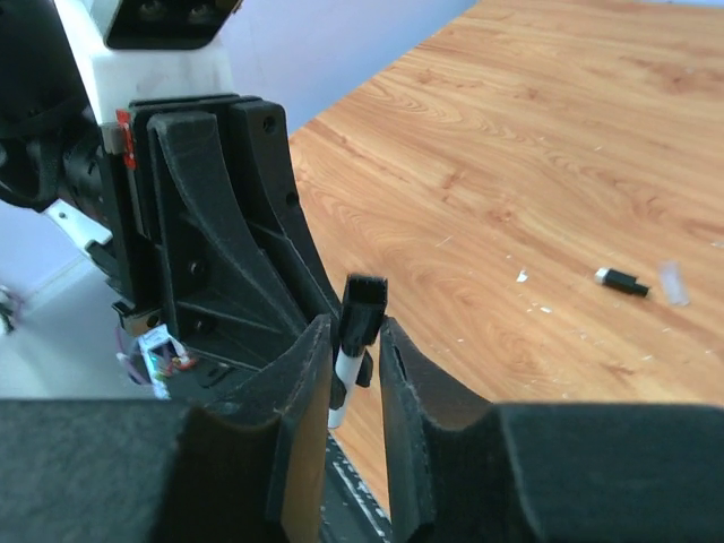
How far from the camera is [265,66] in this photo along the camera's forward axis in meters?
0.708

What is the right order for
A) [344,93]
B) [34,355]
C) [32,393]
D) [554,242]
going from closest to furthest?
[554,242] < [32,393] < [34,355] < [344,93]

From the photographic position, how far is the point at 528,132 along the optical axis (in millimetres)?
537

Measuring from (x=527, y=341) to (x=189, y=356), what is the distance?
1.147ft

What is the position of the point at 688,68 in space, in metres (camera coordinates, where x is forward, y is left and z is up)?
(0.514, -0.389, 0.236)

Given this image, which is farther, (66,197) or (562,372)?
(562,372)

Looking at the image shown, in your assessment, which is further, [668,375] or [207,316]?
[668,375]

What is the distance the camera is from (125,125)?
0.152 m

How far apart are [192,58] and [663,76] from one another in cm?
57.3

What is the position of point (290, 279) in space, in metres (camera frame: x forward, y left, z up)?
(0.183, 0.029, -0.005)

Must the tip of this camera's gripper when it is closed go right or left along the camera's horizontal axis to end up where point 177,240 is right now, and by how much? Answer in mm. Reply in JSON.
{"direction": "left", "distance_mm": 64}

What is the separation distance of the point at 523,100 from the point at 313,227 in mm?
326

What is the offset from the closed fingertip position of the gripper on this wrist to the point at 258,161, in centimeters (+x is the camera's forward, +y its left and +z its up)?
(2.6, 3.3, 6.2)

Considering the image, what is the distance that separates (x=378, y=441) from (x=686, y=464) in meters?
0.354

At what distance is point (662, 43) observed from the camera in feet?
1.831

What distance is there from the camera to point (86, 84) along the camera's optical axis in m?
0.152

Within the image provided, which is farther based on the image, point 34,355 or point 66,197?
point 34,355

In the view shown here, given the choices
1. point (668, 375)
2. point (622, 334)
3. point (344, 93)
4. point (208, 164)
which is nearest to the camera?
point (208, 164)

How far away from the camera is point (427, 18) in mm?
820

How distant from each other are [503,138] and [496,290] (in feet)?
0.761

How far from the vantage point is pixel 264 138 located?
0.177m

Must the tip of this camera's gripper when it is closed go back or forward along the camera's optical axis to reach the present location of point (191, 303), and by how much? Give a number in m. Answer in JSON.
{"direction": "forward", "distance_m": 0.033}

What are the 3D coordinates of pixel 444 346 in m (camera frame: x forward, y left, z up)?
(0.395, -0.076, -0.070)

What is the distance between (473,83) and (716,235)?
39.3 centimetres

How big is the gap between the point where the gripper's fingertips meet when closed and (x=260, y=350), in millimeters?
53

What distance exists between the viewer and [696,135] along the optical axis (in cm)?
44.8

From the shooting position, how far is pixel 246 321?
17.6 cm
